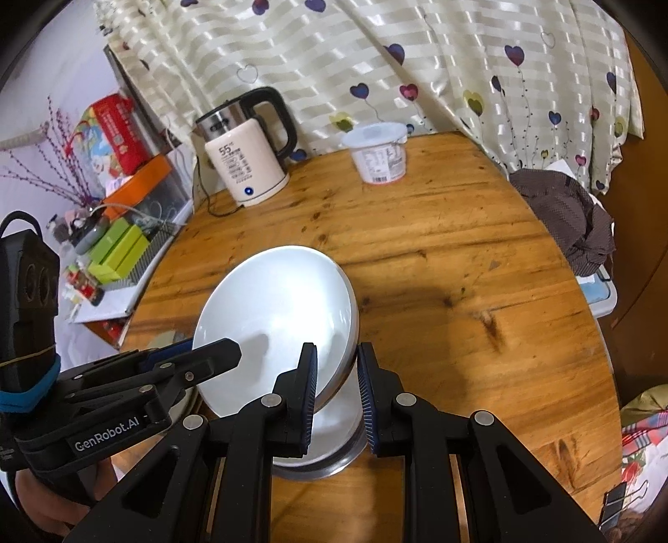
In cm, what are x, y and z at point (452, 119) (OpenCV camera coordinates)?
(26.7, -37.0, 44.6)

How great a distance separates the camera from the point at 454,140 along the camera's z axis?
47.6 cm

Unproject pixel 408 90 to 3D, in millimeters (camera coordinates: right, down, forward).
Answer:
(188, -485, 489)

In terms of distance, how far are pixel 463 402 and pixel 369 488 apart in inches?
4.18

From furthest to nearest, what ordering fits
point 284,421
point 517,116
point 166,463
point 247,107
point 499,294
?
1. point 517,116
2. point 247,107
3. point 499,294
4. point 284,421
5. point 166,463

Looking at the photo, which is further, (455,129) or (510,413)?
(455,129)

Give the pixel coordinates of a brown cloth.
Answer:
(572, 217)

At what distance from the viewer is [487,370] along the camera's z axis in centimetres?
18.9

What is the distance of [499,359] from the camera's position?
191 mm

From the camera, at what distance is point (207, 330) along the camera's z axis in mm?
161

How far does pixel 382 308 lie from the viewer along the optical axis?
268 millimetres

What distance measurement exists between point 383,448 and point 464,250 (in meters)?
0.273

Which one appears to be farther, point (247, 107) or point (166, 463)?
point (247, 107)

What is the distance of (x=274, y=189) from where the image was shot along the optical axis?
20.97 inches

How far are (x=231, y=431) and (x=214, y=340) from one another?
4.32 inches

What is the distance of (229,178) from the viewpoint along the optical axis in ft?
1.617

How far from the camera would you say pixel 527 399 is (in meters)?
0.157

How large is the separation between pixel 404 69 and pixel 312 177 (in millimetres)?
342
